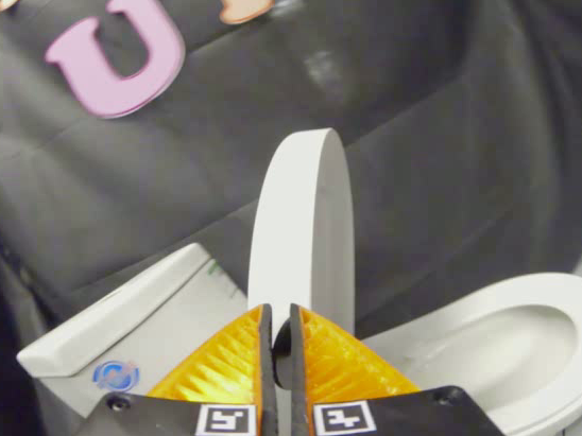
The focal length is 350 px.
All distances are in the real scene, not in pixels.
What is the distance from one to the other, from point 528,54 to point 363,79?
52.9 centimetres

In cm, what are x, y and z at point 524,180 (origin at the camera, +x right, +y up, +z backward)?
(57.9, 8.4, -72.1)

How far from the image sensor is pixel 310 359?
10.8 cm

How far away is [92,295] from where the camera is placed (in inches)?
25.16

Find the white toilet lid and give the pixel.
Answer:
(306, 218)

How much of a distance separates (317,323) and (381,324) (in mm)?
669

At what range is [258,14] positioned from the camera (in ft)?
1.88

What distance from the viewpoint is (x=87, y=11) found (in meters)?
0.54

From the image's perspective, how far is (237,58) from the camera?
0.60m

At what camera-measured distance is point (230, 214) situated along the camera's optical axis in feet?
2.16

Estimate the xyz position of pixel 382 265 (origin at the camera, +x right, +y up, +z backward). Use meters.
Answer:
(0.190, -0.118, -0.705)

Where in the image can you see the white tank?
[127,330]

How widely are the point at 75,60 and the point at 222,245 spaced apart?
1.826 ft

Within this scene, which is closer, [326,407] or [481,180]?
[326,407]

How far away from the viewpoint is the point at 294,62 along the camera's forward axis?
61.2 centimetres

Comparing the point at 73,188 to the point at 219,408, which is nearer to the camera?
the point at 219,408

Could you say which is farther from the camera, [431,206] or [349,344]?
[431,206]

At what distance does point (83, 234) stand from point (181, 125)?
1.082 feet

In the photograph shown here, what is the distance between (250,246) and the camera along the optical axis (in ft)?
2.20
